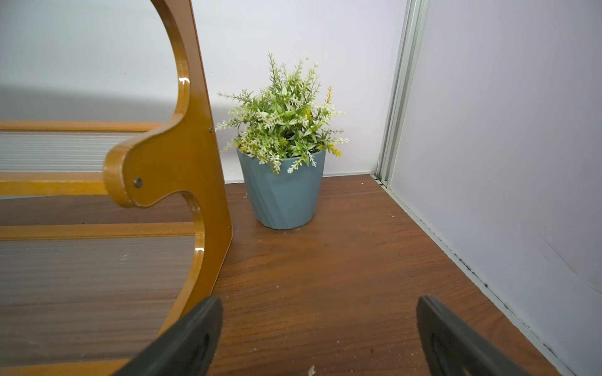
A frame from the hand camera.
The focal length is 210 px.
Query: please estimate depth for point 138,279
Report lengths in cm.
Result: About 25.4 centimetres.
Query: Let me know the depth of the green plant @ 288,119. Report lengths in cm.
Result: About 26.7 centimetres.
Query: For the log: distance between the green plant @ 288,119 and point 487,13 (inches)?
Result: About 12.7 inches.
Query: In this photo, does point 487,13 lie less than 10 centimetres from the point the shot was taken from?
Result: No.
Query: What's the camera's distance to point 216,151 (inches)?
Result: About 10.1 inches.
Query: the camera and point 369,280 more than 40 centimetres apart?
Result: No.
